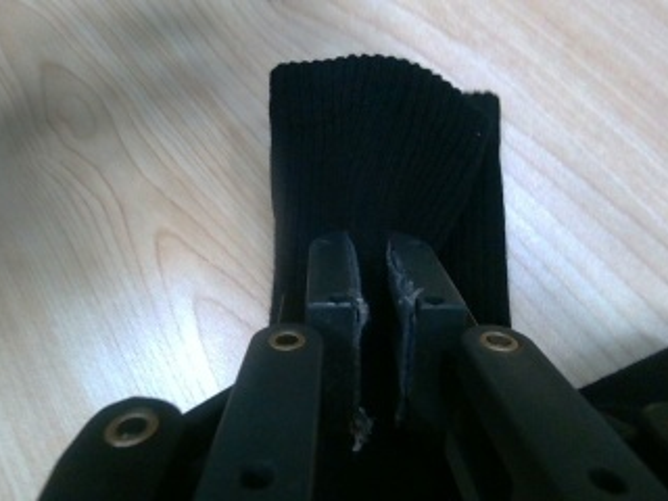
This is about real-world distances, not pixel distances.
Prompt: Can you measure pixel (466, 424) to pixel (641, 418)? Use a full sentence.
Response: The segment joining pixel (466, 424) and pixel (641, 418) has a length of 23 mm.

Prompt: Can you measure pixel (646, 209) to pixel (138, 374)? Use a full sentence.
Response: The segment joining pixel (646, 209) and pixel (138, 374) has a length of 170 mm.

Prompt: Can you measure pixel (124, 113) to pixel (178, 343)? Use a full sentence.
Response: The segment joining pixel (124, 113) and pixel (178, 343) has a length of 94 mm.

Prompt: Depth comparison between pixel (178, 343) and pixel (641, 418): which is farther? Use a full sentence.
Response: As for pixel (178, 343) and pixel (641, 418), the farther away is pixel (178, 343).

Prompt: How far is pixel (124, 113) from me, looking through this camera? Tell me briefly.
Response: The distance between the lens and pixel (124, 113) is 175 mm.

Prompt: camera to pixel (466, 424) distance pls
Use a full sentence.
Response: The estimated depth of pixel (466, 424) from the camera is 71 mm.

Prompt: What's the range from the camera to pixel (646, 209)? Tell me briefly.
Response: Along the camera's viewing axis, pixel (646, 209) is 147 mm out.

